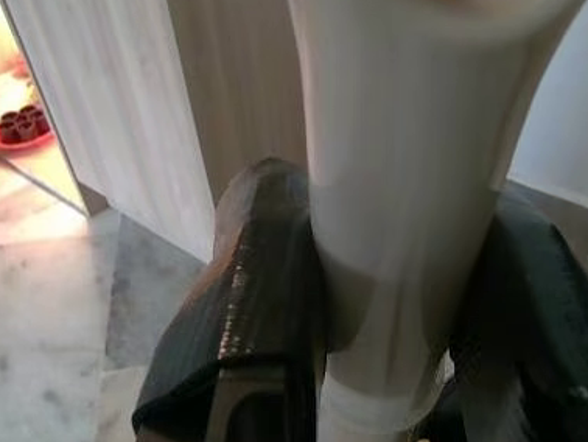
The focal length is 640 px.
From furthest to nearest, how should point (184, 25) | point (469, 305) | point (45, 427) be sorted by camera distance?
point (45, 427), point (184, 25), point (469, 305)

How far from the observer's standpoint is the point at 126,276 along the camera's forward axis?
117.5 cm

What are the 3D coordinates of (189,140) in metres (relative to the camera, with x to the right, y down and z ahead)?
(-0.142, -0.110, 0.866)

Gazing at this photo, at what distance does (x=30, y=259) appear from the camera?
123.1 cm

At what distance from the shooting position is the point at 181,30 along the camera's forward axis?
751mm

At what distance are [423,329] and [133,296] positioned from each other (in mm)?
1099

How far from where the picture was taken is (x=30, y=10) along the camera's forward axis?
943mm

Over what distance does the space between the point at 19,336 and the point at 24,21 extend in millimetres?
515

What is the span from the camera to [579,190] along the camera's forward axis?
1.070 meters

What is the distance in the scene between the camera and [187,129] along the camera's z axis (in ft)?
2.787

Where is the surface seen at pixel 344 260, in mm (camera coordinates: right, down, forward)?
(6, 5, 76)

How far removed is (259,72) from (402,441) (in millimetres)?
806

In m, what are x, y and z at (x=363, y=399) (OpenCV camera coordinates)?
(0.011, 0.028, 0.102)

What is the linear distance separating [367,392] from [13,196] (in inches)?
55.52

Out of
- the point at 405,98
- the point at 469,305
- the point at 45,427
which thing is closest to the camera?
the point at 405,98

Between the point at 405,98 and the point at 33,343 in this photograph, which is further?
the point at 33,343

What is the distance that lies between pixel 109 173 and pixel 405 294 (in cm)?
109.8

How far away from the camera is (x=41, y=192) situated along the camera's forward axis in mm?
1372

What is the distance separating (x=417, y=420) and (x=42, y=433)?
0.976 m

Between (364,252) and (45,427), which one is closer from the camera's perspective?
(364,252)

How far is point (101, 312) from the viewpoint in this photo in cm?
112.1

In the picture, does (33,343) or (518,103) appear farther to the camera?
(33,343)

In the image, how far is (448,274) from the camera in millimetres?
75
